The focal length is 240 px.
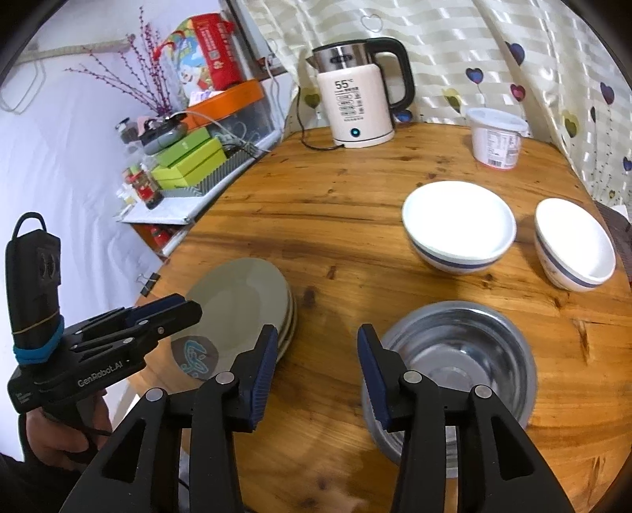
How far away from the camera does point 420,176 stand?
1.124 feet

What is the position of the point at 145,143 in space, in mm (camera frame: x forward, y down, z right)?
(497, -353, -485)

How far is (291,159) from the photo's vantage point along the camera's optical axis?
0.521 meters

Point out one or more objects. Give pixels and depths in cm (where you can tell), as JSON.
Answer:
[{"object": "white plastic tub", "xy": [496, 138], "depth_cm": 26.3}, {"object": "steel bowl", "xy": [466, 347], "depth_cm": 16.2}, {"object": "smaller", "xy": [573, 241]}, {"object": "larger", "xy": [458, 225], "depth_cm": 21.9}]

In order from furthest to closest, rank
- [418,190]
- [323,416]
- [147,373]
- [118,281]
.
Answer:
[118,281] → [147,373] → [418,190] → [323,416]

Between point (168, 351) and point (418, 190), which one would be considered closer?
point (418, 190)

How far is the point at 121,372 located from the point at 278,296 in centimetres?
15.7

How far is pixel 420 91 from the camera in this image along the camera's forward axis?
43.2 cm

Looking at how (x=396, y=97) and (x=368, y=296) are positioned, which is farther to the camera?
(x=396, y=97)

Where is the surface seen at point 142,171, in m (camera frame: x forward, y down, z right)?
(0.593, -0.312, -0.561)

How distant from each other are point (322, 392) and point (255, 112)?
32.13 inches

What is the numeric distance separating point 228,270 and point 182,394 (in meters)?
0.222

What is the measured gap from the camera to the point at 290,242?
325 mm

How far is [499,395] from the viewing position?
12.7 cm

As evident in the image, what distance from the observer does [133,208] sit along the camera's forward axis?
82.0 cm

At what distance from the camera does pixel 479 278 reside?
206 mm

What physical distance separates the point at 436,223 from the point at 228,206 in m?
0.389

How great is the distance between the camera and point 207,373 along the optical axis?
192mm
